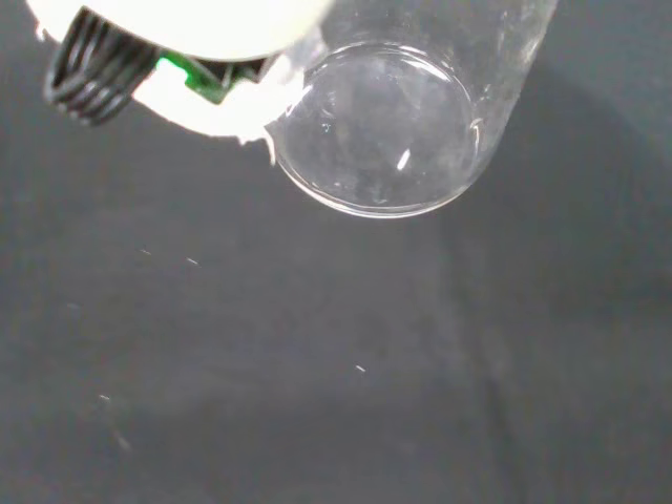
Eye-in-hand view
The spot at (652, 412) is how far from the camera?
~28.5 cm
Are the camera and the spot at (203, 163) separated by more than 10 cm?
Yes
Between the spot at (51, 364) and the spot at (190, 257), how far is it?
~7.5 cm
How far do you reckon the spot at (652, 412) is from the spot at (28, 458)?
~25.9 cm
Estimate the true distance between the spot at (166, 483) and the spot at (203, 163).
~16.4 cm
Tell me the distance from the viewpoint to the spot at (594, 351).
~30.0 cm
